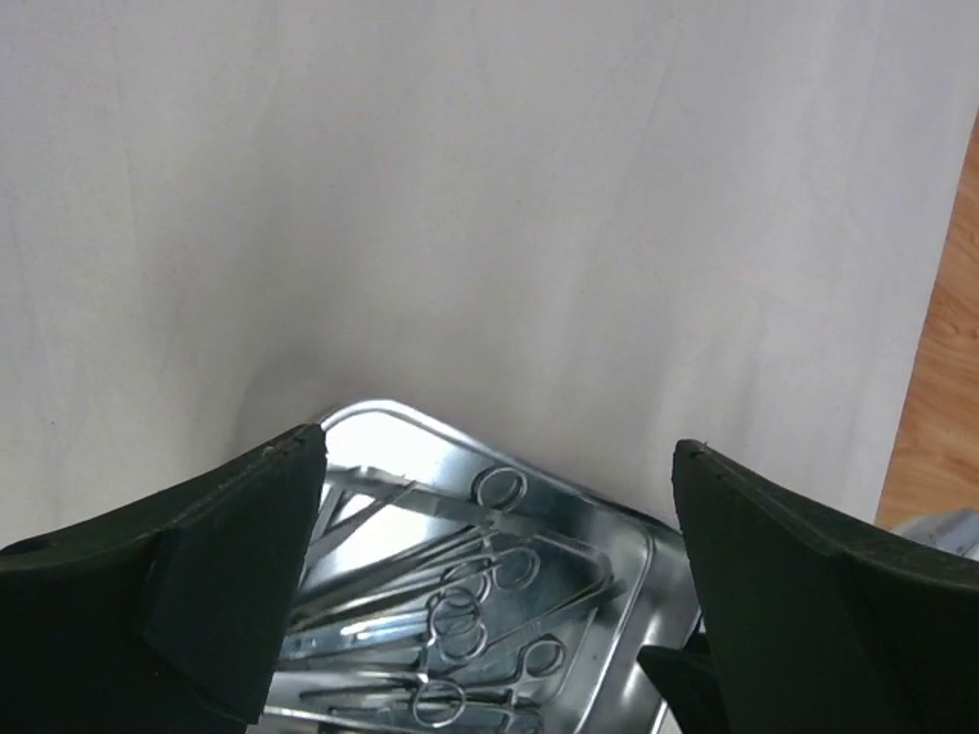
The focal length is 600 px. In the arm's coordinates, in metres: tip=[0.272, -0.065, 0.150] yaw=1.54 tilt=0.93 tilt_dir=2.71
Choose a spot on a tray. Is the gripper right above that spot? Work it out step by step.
Tray: at (603, 695)
Going straight down, the gripper lands at: (364, 399)
Offset right in the image ≈ 0.143 m
Offset up in the image ≈ -0.177 m
Image right, in the arm's axes = (cos(yaw), sin(yaw)) = (cos(1.54), sin(1.54)) = (0.031, 1.000)
Image up, in the arm's axes = (-sin(yaw), cos(yaw)) = (-1.000, 0.031)
Move = offset right × image right + offset up × image up = 0.143 × (0.031, 1.000) + (-0.177) × (-1.000, 0.031) = (0.181, 0.138) m
Target = tip + move = (0.272, -0.065) + (0.181, 0.138) = (0.453, 0.073) m
Length of the move = √(0.181² + 0.138²) = 0.228 m
Lined up (within 0.02 m)? 0.228 ≥ 0.02, so no
